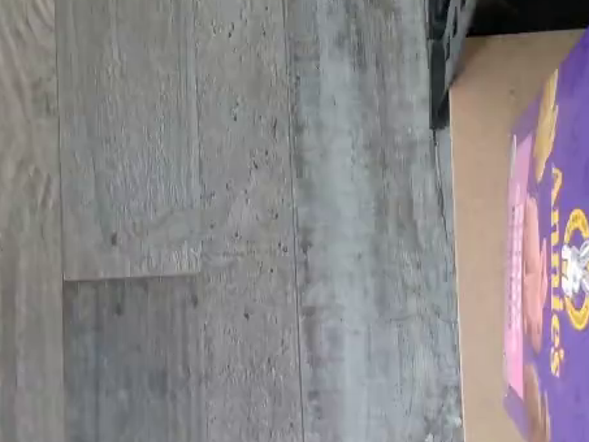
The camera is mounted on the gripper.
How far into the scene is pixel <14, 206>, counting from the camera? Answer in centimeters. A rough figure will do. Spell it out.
Forty-nine centimetres.
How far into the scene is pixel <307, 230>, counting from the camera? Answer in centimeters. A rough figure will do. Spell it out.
Forty-seven centimetres.
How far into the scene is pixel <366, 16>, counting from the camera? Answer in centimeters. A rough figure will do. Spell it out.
Forty-eight centimetres.
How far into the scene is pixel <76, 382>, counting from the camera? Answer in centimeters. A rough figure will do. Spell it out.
Forty-eight centimetres.
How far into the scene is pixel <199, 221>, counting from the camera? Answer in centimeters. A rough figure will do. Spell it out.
Forty-eight centimetres.
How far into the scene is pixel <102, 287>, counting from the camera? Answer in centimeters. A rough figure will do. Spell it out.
Forty-eight centimetres.
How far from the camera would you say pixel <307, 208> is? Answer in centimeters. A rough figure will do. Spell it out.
Forty-seven centimetres.
